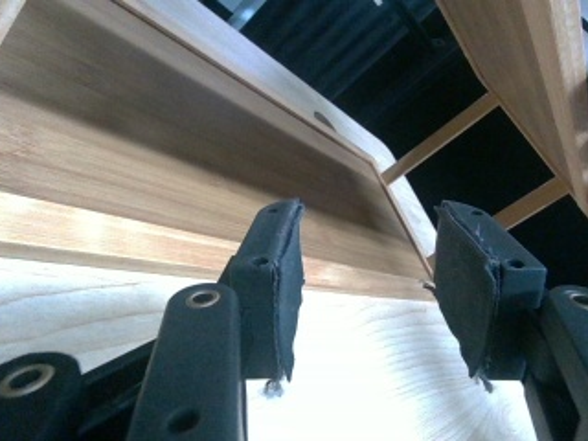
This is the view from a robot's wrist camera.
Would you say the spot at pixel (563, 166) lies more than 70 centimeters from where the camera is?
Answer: no
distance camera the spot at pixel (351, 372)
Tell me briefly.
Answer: Estimated at 24.9 centimeters.
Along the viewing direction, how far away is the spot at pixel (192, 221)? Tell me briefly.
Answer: 21.5 centimeters, roughly.
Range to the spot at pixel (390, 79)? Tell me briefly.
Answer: 153.4 centimeters or so.
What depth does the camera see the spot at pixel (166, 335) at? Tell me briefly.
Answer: 6.4 centimeters, roughly.
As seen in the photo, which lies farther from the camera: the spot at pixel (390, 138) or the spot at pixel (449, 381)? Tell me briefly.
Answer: The spot at pixel (390, 138).
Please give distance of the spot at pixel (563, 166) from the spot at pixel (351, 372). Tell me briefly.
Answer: It's about 24.9 centimeters.
